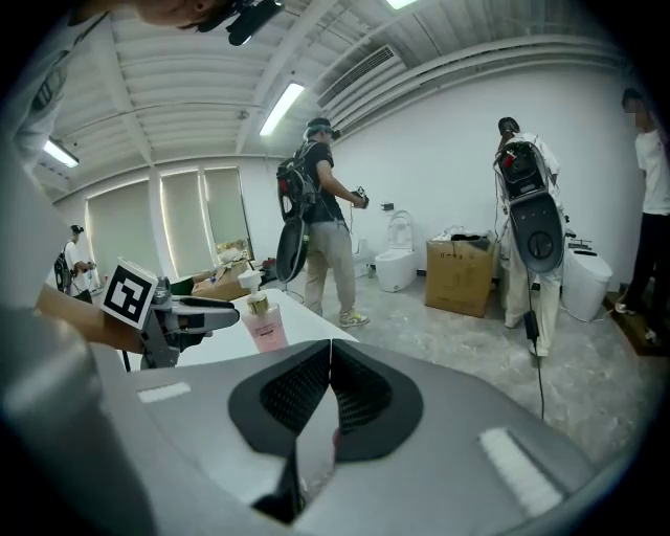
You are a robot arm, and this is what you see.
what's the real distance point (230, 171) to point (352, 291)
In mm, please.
3136
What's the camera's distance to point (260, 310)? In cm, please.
25.4
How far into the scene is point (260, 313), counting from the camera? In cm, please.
25.5
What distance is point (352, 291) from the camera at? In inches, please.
48.2
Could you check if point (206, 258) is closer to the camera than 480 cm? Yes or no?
Yes.
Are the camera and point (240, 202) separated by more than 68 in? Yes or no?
Yes.
